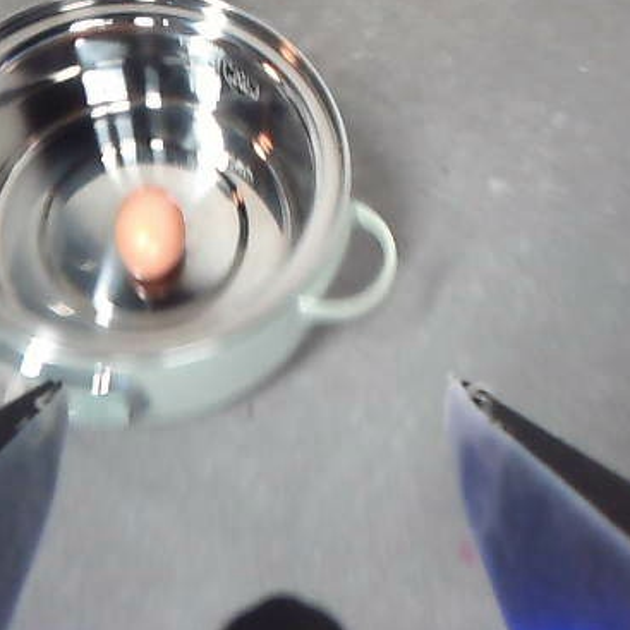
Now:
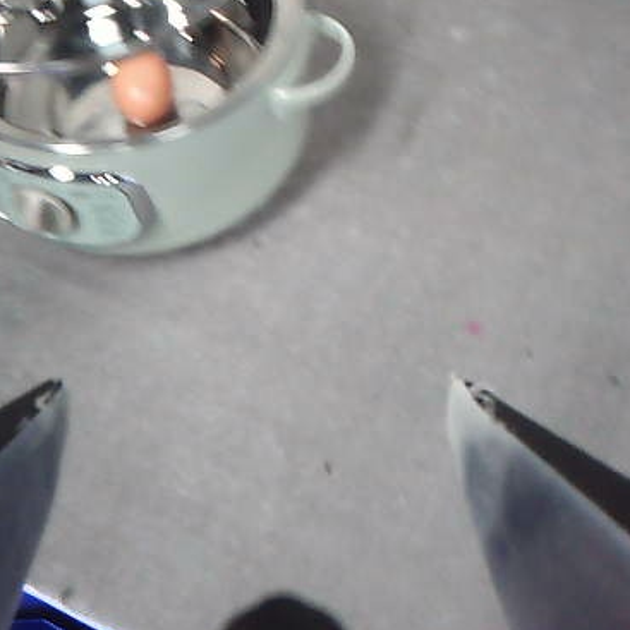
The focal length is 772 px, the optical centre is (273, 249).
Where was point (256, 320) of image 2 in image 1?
[240, 508]
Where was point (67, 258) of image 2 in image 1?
hidden
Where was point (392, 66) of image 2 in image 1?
[423, 212]
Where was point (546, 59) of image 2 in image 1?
[586, 234]
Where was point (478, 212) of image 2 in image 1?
hidden
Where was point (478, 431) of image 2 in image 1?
on the gripper
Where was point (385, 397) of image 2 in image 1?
[365, 623]
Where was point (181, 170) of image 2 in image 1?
[187, 381]
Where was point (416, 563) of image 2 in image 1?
out of view
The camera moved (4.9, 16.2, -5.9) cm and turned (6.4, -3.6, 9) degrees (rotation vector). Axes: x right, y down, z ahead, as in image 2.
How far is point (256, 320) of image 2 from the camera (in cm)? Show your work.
In image 1: (240, 508)
Lens distortion: small
With the camera's turn undone = (240, 508) rotated by (-6.4, 3.6, -9) degrees = (338, 606)
Shift in y = 606 − 320 = 286 px
Pixels from centre = 606 − 249 = 357 px
Depth = (focal length × move down − pixels from centre × move ahead) ÷ shift = (772 × 16.2 − 357 × (-5.9)) ÷ 286 = (12506.4 − (-2106.3)) ÷ 286 = 14612.7 ÷ 286 = 51.1 cm
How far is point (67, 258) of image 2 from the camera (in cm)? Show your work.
In image 1: hidden, so can't triangulate
Estimated depth ≈ 54.2 cm
